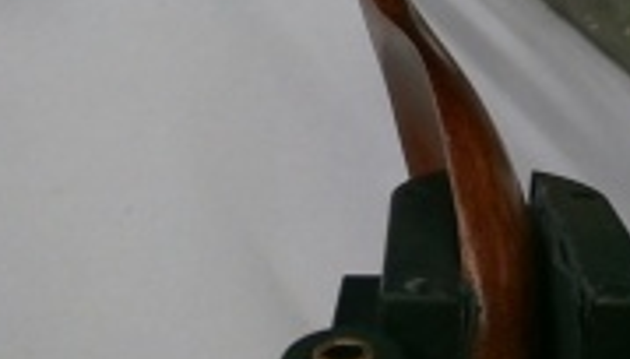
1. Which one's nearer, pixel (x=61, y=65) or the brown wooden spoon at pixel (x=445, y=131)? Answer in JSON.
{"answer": "brown wooden spoon at pixel (x=445, y=131)"}
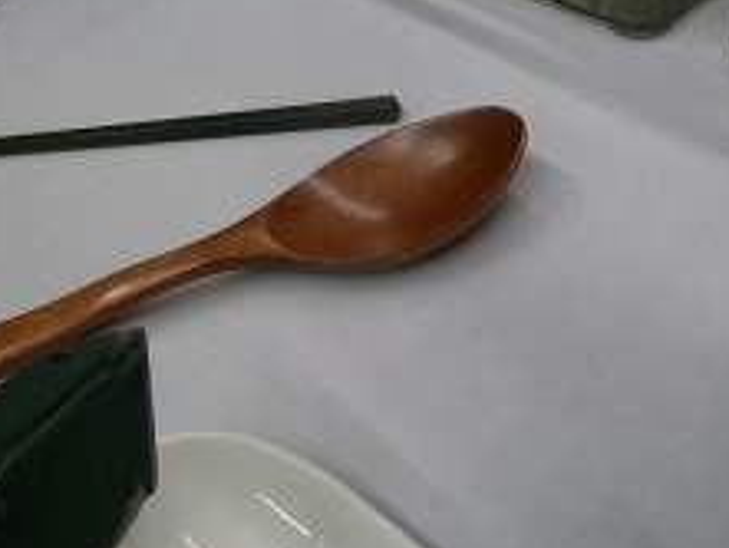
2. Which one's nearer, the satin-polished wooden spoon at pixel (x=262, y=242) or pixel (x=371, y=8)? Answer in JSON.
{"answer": "satin-polished wooden spoon at pixel (x=262, y=242)"}
